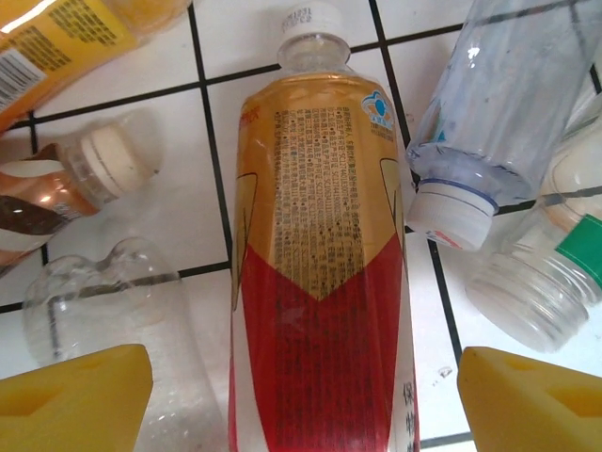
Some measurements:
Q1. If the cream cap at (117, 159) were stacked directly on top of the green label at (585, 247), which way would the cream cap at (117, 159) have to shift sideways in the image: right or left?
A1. right

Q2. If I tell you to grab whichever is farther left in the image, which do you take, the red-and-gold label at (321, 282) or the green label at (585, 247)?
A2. the red-and-gold label

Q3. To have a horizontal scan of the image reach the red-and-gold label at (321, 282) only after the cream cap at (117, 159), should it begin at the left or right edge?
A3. left

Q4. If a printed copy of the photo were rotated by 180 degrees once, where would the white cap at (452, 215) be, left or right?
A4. left

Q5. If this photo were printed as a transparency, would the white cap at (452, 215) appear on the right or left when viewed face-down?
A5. left

